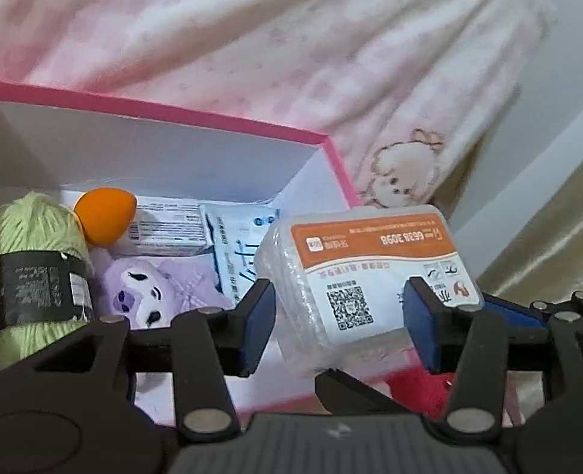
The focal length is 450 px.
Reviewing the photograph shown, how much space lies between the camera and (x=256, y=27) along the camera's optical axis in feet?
1.040

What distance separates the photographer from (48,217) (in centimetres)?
24.0

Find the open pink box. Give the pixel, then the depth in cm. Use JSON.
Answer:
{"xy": [139, 112], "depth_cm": 28.4}

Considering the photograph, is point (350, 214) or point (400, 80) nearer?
point (350, 214)

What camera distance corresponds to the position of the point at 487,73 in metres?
0.413

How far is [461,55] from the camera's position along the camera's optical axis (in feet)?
1.288

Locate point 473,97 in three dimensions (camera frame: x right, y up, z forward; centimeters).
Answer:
(18.9, 14.4, 42.5)

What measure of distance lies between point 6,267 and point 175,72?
192 mm

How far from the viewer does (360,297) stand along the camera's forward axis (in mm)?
157

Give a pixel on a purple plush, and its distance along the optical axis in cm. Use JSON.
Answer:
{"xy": [151, 292], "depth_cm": 28.8}

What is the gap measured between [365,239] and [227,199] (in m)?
0.252

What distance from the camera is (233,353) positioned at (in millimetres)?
101

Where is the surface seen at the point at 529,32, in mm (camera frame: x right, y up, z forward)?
(256, 220, 401)

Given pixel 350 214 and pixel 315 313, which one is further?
pixel 350 214

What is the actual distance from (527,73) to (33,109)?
0.761 meters

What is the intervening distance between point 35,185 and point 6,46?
0.364ft

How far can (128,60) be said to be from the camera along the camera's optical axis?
0.946 feet

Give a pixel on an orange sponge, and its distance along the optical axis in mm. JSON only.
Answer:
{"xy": [107, 214], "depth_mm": 280}

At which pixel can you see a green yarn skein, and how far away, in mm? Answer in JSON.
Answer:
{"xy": [30, 271], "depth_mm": 215}

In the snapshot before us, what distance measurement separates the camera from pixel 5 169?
28.0 centimetres

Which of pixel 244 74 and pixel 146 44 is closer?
pixel 146 44
